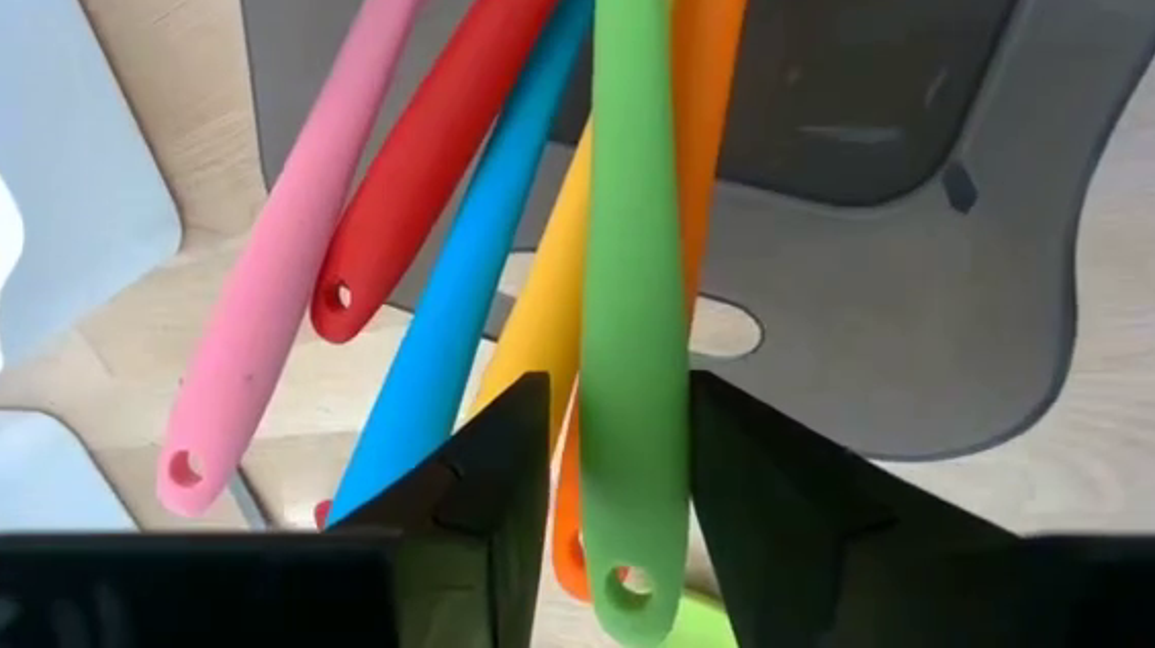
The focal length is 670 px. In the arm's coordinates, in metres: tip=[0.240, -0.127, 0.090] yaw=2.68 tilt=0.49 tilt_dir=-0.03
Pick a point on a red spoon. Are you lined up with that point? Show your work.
Red spoon: at (430, 148)
Where the gripper would land: (612, 398)
Offset right in the picture ≈ -0.046 m
Offset up in the picture ≈ 0.029 m
Picture right, in the arm's axes = (cos(yaw), sin(yaw)) = (cos(2.68), sin(2.68)) = (-0.895, 0.445)
Picture up, in the arm's axes = (-sin(yaw), cos(yaw)) = (-0.445, -0.895)
Move = offset right × picture right + offset up × picture up = -0.046 × (-0.895, 0.445) + 0.029 × (-0.445, -0.895) = (0.028, -0.046) m
New position = tip + move = (0.240, -0.127) + (0.028, -0.046) = (0.268, -0.173) m
Length of the move = √(0.028² + (-0.046)²) = 0.054 m
Lined up (within 0.02 m)? 0.054 ≥ 0.02, so no
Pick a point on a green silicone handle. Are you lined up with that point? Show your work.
Green silicone handle: at (634, 317)
Where the gripper would land: (612, 398)
Offset right in the picture ≈ 0.003 m
Offset up in the picture ≈ 0.017 m
Picture right, in the arm's axes = (cos(yaw), sin(yaw)) = (cos(2.68), sin(2.68)) = (-0.895, 0.445)
Picture up, in the arm's axes = (-sin(yaw), cos(yaw)) = (-0.445, -0.895)
Move = offset right × picture right + offset up × picture up = 0.003 × (-0.895, 0.445) + 0.017 × (-0.445, -0.895) = (-0.010, -0.014) m
New position = tip + move = (0.240, -0.127) + (-0.010, -0.014) = (0.230, -0.141) m
Length of the move = √((-0.010)² + (-0.014)²) = 0.017 m
Lined up (within 0.02 m)? 0.017 < 0.02, so yes
